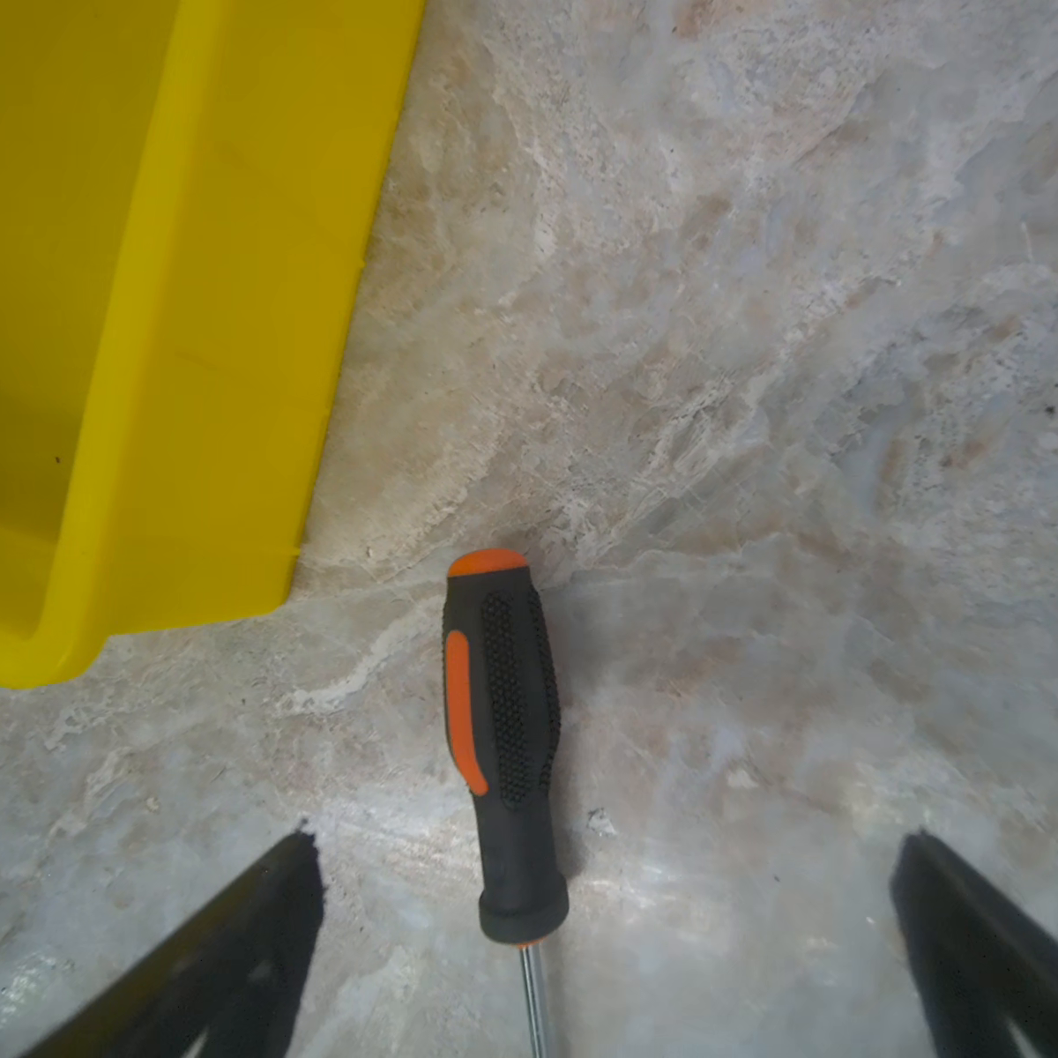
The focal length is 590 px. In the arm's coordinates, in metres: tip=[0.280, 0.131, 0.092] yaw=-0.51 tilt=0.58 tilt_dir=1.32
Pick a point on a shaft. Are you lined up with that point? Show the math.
Shaft: pixel (540, 1023)
Spot straight below the gripper: (652, 738)
Error right in the picture ≈ -0.033 m
Error up in the picture ≈ -0.078 m
Picture right, in the arm's axes = (cos(yaw), sin(yaw)) = (cos(-0.51), sin(-0.51)) = (0.873, -0.488)
Picture up, in the arm's axes = (-sin(yaw), cos(yaw)) = (0.488, 0.873)
Move = error right × picture right + error up × picture up = -0.033 × (0.873, -0.488) + (-0.078) × (0.488, 0.873) = (-0.067, -0.052) m
New position = tip + move = (0.280, 0.131) + (-0.067, -0.052) = (0.213, 0.079) m
Distance to move = √((-0.067)² + (-0.052)²) = 0.085 m
Lined up (within 0.02 m)? 0.085 ≥ 0.02, so no
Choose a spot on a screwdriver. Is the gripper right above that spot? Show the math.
Screwdriver: pixel (498, 663)
Spot straight below the gripper: (652, 738)
Error right in the picture ≈ -0.037 m
Error up in the picture ≈ 0.023 m
Picture right, in the arm's axes = (cos(yaw), sin(yaw)) = (cos(-0.51), sin(-0.51)) = (0.873, -0.488)
Picture up, in the arm's axes = (-sin(yaw), cos(yaw)) = (0.488, 0.873)
Move = error right × picture right + error up × picture up = -0.037 × (0.873, -0.488) + 0.023 × (0.488, 0.873) = (-0.021, 0.038) m
New position = tip + move = (0.280, 0.131) + (-0.021, 0.038) = (0.259, 0.169) m
Distance to move = √((-0.021)² + 0.038²) = 0.043 m
Lined up (within 0.02 m)? 0.043 ≥ 0.02, so no
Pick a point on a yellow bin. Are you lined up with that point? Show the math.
Yellow bin: pixel (93, 178)
Spot straight below the gripper: (652, 738)
Error right in the picture ≈ -0.195 m
Error up in the picture ≈ 0.177 m
Picture right, in the arm's axes = (cos(yaw), sin(yaw)) = (cos(-0.51), sin(-0.51)) = (0.873, -0.488)
Picture up, in the arm's axes = (-sin(yaw), cos(yaw)) = (0.488, 0.873)
Move = error right × picture right + error up × picture up = -0.195 × (0.873, -0.488) + 0.177 × (0.488, 0.873) = (-0.084, 0.250) m
New position = tip + move = (0.280, 0.131) + (-0.084, 0.250) = (0.196, 0.381) m
Distance to move = √((-0.084)² + 0.250²) = 0.264 m
Lined up (within 0.02 m)? 0.264 ≥ 0.02, so no
